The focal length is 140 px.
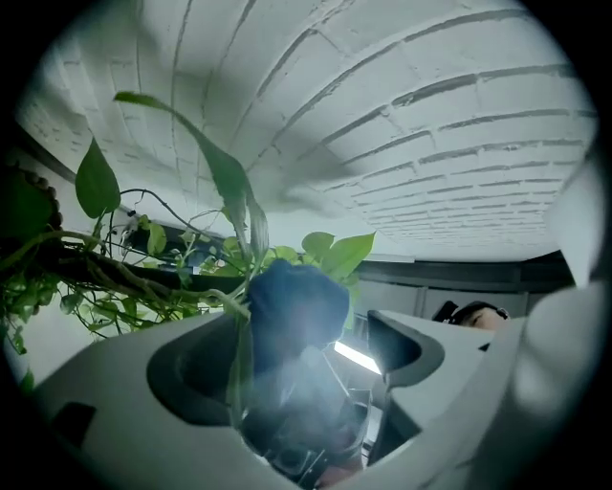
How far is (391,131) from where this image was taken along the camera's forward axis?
0.580ft

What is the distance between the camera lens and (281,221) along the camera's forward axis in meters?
0.793

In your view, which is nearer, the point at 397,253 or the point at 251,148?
the point at 251,148

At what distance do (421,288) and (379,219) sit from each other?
5.873 ft

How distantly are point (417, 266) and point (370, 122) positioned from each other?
244.0cm

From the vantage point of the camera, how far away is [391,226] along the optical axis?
617 millimetres

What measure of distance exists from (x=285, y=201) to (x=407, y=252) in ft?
4.271

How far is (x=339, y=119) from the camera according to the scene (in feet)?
0.588

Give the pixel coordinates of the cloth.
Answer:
(292, 301)

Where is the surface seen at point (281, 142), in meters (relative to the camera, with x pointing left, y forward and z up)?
(0.043, 0.244, 0.195)

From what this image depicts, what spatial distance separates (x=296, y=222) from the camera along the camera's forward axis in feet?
2.545

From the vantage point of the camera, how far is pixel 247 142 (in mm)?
247

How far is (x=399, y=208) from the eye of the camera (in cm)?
42.8

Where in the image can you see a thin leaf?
(229, 182)

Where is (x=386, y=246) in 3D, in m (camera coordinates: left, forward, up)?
(-0.690, 1.108, -0.030)

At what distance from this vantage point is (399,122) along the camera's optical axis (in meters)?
0.156

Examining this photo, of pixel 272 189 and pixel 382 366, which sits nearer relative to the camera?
pixel 382 366

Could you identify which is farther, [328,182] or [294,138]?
[328,182]

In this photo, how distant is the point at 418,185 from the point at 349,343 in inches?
114.95
